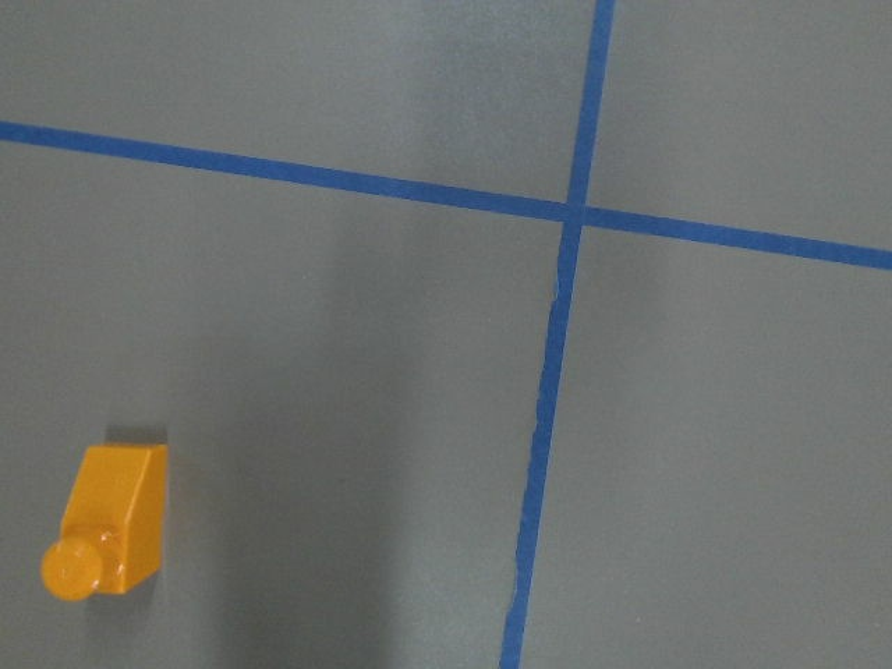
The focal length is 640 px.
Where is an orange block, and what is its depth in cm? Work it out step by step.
Location: (106, 551)
Opposite edges: (99, 591), (109, 443)
Size in the image = √((109 − 99)² + (591 − 443)²) = 148 px
Real size ≈ 6.8 cm
Depth = focal length × real size ÷ size in the image = 640 × 6.8 ÷ 148 = 29.4 cm
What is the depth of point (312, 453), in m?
0.330
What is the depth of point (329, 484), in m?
0.330
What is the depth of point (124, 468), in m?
0.307
